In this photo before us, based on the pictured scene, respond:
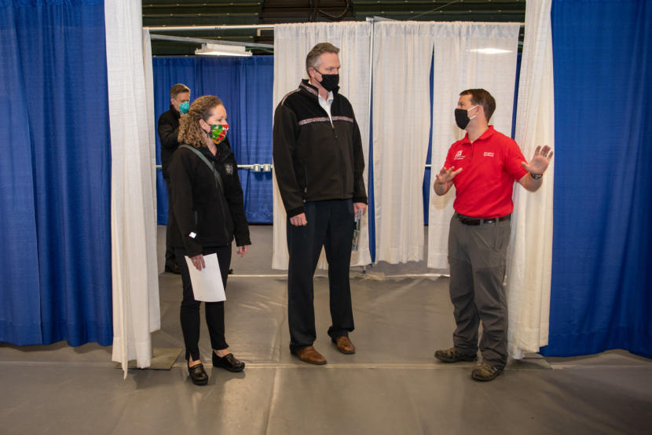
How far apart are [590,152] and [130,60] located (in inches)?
106

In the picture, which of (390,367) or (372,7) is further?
(372,7)

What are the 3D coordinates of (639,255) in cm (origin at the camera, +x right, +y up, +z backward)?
(192, -23, -294)

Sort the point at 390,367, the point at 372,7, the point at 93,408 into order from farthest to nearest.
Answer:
the point at 372,7 > the point at 390,367 > the point at 93,408

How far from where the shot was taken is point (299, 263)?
2.88 meters

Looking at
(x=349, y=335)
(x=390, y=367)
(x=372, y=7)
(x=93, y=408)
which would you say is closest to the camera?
(x=93, y=408)

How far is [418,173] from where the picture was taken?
471cm

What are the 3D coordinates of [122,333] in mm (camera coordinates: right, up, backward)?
(-1116, -632, -2629)

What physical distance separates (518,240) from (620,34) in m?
1.35

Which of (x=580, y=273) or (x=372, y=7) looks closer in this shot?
(x=580, y=273)

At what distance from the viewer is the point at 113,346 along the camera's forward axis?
2.71 m

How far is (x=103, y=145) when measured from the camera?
275 centimetres

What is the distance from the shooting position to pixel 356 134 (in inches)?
121

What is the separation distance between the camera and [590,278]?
294cm

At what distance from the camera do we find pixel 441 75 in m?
4.49

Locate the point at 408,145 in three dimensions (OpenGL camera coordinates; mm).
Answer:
(797, 702, -4664)

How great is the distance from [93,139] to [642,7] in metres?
3.27

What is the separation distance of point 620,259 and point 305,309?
1948 millimetres

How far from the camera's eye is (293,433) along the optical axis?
2.16 metres

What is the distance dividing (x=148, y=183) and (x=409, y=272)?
305 centimetres

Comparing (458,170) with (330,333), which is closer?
(458,170)

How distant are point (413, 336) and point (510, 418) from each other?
108 cm

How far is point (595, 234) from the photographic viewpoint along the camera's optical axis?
2920mm
